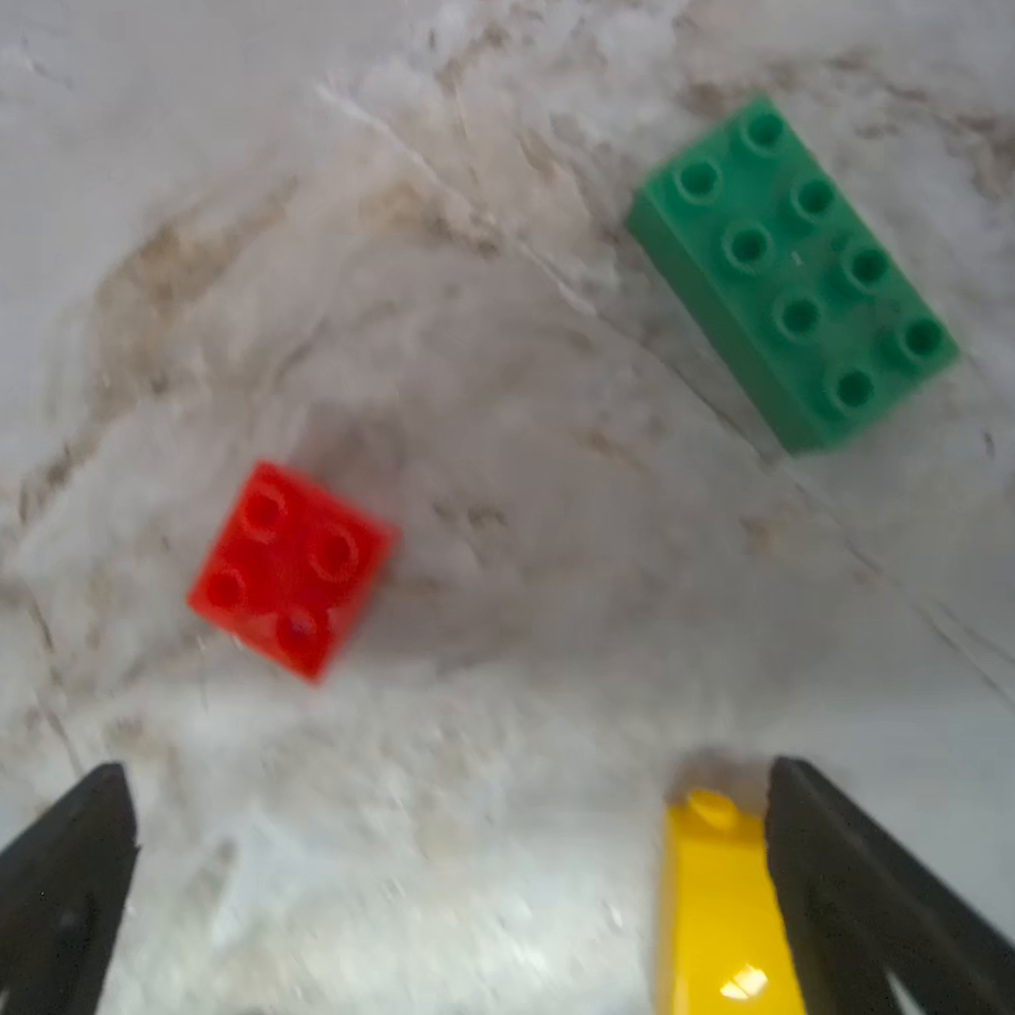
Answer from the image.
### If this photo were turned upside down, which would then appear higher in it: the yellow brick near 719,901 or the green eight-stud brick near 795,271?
the yellow brick

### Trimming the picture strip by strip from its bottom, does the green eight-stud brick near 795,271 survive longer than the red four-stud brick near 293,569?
yes

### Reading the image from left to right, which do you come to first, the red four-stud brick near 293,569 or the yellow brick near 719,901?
the red four-stud brick

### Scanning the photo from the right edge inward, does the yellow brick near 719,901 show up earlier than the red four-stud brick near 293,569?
yes

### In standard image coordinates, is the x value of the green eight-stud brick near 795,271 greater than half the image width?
yes

